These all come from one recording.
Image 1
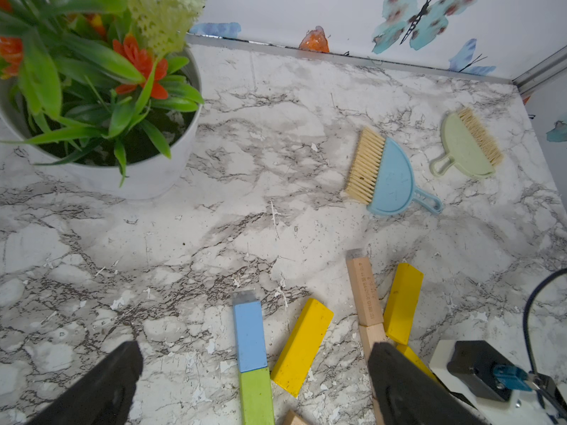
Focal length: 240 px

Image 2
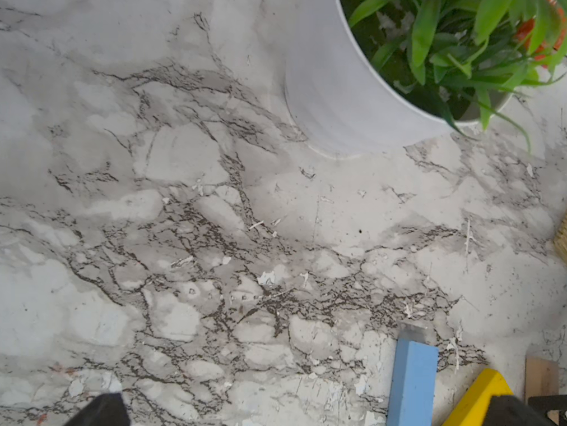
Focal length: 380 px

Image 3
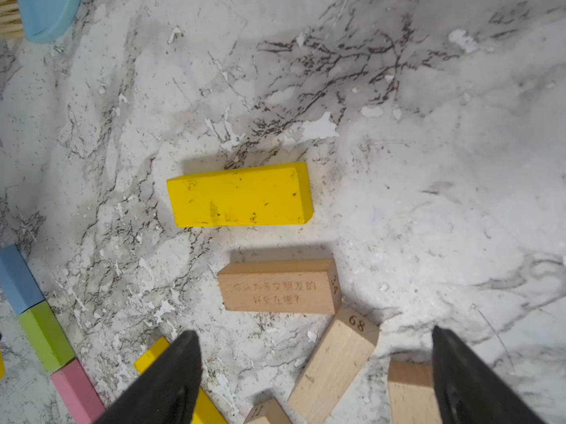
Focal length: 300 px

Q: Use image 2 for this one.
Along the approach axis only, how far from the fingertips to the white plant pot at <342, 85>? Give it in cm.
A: 13.8 centimeters.
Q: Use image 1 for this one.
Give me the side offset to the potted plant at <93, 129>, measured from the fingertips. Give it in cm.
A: Left 8.5 centimeters.
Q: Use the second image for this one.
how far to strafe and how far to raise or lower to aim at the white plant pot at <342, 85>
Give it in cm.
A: Right 2.1 centimeters, up 4.7 centimeters.
